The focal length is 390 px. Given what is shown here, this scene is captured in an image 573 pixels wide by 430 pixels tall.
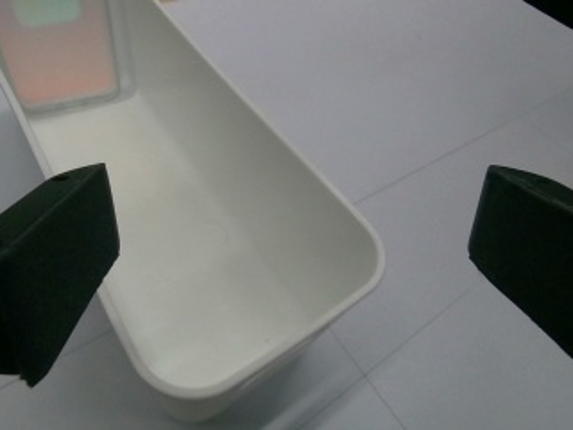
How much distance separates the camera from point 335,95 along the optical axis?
35.7cm

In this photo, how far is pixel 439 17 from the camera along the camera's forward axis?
490mm

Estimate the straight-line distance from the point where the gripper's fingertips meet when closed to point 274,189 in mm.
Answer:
88

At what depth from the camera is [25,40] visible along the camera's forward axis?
0.25m

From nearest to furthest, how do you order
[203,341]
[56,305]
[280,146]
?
[56,305], [280,146], [203,341]

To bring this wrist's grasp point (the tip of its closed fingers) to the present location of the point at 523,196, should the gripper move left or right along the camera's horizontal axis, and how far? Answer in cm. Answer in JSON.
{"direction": "right", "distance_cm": 4.7}

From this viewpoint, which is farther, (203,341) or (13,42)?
(13,42)

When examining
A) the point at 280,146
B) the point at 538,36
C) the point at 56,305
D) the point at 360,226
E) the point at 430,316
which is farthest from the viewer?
the point at 538,36

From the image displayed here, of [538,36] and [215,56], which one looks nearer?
[215,56]

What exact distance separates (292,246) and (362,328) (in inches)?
2.77

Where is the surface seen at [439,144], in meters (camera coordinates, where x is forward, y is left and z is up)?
(0.344, -0.133, 0.062)

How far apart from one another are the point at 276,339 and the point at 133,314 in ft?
0.26

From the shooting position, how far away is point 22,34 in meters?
0.25

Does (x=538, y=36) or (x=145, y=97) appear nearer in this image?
(x=145, y=97)

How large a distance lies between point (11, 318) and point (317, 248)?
0.454ft

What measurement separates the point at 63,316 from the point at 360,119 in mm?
311

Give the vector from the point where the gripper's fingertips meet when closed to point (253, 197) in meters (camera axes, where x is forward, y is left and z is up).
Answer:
(0.111, 0.019, 0.005)

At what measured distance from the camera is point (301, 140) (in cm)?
31.4

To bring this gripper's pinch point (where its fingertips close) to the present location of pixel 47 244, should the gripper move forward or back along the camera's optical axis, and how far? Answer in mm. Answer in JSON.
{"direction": "back", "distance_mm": 41}

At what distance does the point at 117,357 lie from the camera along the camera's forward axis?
194mm

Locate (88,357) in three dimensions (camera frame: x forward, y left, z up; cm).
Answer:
(19.2, 10.0, -7.2)

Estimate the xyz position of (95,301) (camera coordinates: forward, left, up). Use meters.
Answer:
(0.208, 0.105, -0.048)

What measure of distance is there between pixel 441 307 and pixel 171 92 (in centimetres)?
22.2

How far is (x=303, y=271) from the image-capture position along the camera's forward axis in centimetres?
20.4

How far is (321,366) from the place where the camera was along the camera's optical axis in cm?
21.2

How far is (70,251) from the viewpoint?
0.07 metres

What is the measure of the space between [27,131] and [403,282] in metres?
0.22
